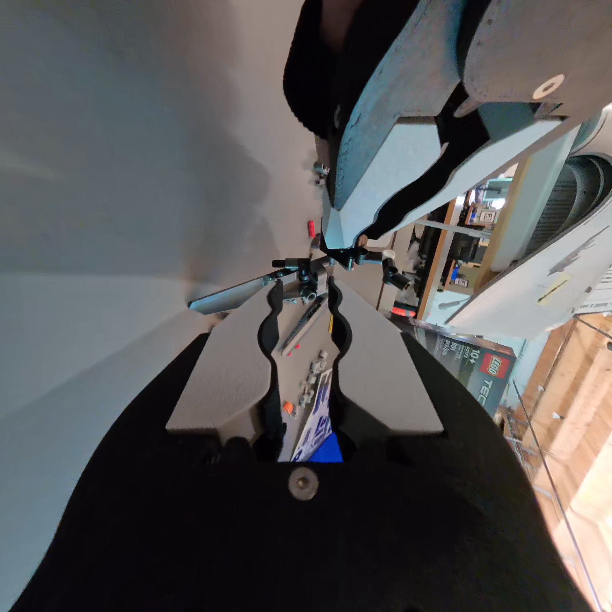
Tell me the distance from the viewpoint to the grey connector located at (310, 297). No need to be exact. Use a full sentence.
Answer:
Along the camera's viewing axis, the grey connector located at (310, 297) is 18 centimeters out.
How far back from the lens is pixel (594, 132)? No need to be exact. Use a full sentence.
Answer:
The camera sees pixel (594, 132) at a depth of 23 centimeters.
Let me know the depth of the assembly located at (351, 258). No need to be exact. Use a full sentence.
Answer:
The distance between the lens and the assembly located at (351, 258) is 16 centimeters.
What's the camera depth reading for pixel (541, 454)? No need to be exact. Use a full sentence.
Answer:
The range from the camera to pixel (541, 454) is 463 centimeters.
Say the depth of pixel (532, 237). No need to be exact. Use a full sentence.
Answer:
Seen from the camera, pixel (532, 237) lies at a depth of 28 centimeters.
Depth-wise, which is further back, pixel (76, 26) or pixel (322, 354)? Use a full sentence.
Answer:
Between pixel (322, 354) and pixel (76, 26), the one that lies farther from the camera is pixel (322, 354).
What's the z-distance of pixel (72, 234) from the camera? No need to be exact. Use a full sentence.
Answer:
The distance from the camera to pixel (72, 234) is 10 centimeters.
